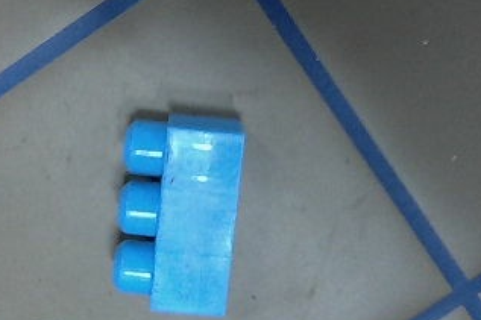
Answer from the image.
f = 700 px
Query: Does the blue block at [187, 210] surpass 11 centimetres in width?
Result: no
